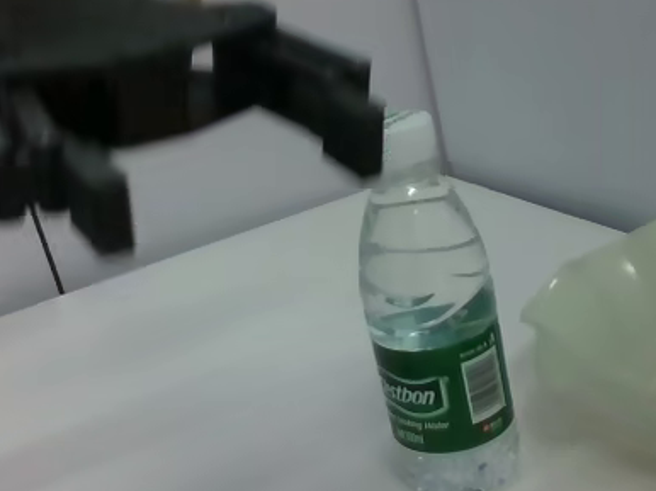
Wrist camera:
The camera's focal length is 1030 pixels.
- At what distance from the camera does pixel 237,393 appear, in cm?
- Maybe 63 centimetres.
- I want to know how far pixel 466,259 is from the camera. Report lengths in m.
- Roughly 0.44 metres from the viewpoint.
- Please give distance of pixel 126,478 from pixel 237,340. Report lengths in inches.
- About 6 inches, straight-line.
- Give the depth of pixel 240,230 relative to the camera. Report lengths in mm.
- Maybe 948 millimetres.
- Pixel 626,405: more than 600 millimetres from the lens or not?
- no
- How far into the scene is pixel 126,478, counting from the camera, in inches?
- Roughly 22 inches.
